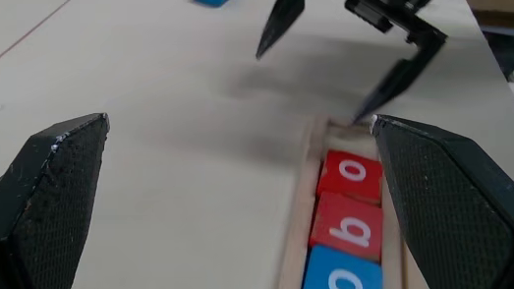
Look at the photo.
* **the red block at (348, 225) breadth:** 3.1 cm
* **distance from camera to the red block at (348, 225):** 18.6 cm
